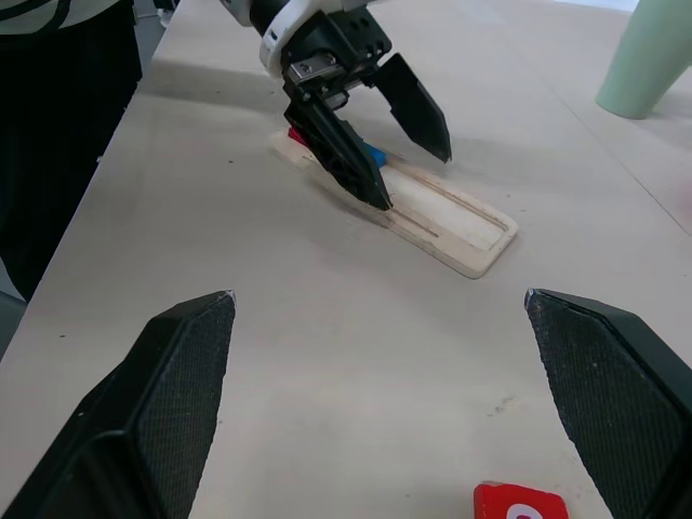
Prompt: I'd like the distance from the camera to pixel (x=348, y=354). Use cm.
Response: About 18.1 cm from the camera.

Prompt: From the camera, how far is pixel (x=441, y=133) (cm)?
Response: 27.6 cm from the camera.

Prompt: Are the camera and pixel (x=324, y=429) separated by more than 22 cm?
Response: Nope.

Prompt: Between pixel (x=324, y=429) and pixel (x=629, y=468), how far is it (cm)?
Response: It's about 10.9 cm.

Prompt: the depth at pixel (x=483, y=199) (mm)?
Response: It's 283 mm away.

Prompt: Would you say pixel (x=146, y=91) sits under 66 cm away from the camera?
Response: Yep.

